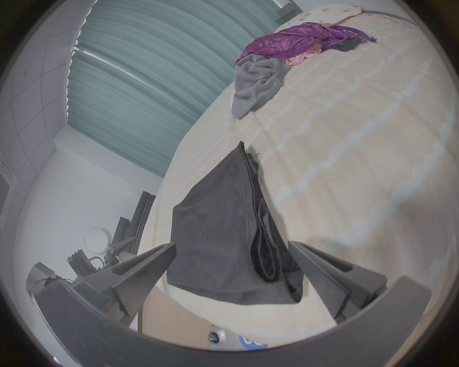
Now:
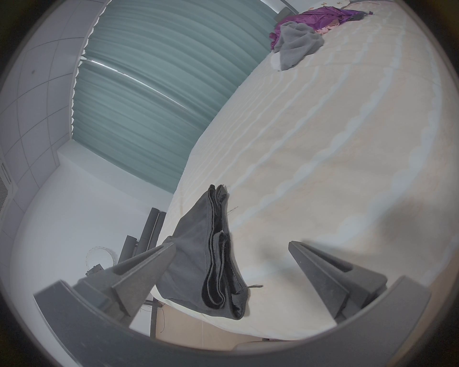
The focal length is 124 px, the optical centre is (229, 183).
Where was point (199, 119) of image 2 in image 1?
[187, 113]
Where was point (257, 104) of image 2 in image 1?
[206, 151]
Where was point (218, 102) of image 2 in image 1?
[208, 98]
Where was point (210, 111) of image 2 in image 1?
[200, 107]
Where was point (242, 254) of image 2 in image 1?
hidden
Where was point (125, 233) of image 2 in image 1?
[118, 215]
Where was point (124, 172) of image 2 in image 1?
[118, 156]
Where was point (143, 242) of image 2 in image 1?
[134, 222]
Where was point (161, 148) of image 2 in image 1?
[152, 137]
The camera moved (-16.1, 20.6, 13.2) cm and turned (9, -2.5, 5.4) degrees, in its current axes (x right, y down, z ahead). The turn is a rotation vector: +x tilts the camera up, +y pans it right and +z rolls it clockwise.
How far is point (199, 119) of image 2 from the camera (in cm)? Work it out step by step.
Same point in image 1: (187, 113)
Lens distortion: too large to triangulate
Estimated depth ≈ 150.1 cm
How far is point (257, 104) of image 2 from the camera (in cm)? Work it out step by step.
Same point in image 1: (206, 151)
Lens distortion: too large to triangulate
Estimated depth ≈ 34.1 cm
